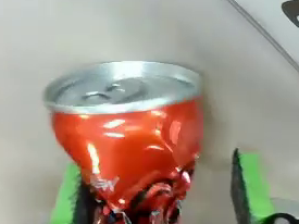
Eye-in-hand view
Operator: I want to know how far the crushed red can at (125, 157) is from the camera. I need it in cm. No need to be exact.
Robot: 11 centimeters
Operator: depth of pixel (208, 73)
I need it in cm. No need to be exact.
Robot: 15 centimeters
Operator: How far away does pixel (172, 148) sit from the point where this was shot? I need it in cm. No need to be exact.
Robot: 11 centimeters
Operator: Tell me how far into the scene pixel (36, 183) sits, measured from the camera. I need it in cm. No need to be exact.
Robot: 18 centimeters
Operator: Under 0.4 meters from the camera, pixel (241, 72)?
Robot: Yes
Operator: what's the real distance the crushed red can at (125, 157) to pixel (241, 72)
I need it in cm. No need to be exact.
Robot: 6 centimeters
